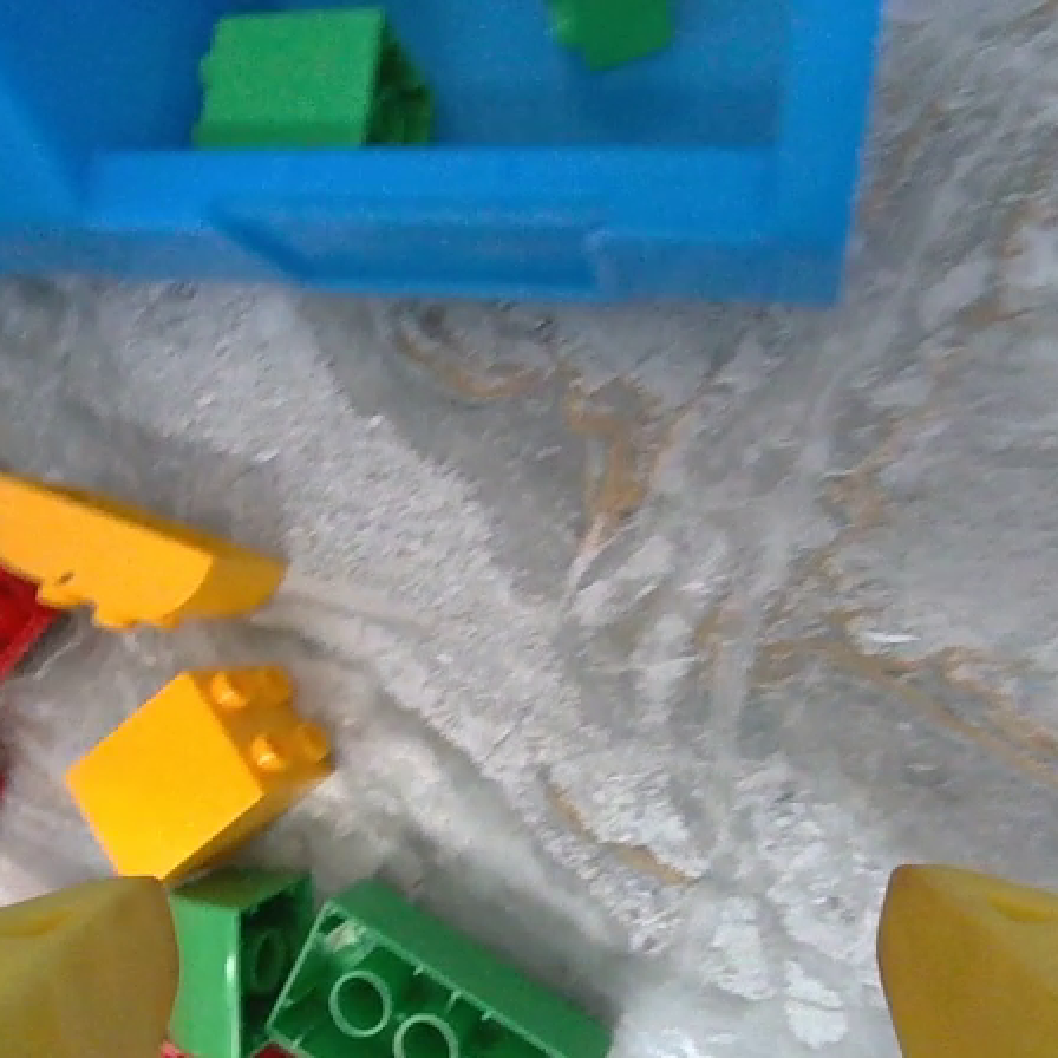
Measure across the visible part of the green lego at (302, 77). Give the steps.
True size ~ 4.6 cm
Endpoints: (201, 77), (419, 77)
Size in pixels = 419 - 201 = 218 px
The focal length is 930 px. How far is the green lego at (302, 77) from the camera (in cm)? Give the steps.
Distance = focal length * true size / size in pixels = 930 * 4.6 / 218 = 19.6 cm
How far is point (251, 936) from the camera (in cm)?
19.8
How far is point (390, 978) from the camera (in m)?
0.189
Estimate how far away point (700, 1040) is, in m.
0.189
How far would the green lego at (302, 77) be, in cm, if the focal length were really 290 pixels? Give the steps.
Distance = focal length * true size / size in pixels = 290 * 4.6 / 218 = 6.1 cm
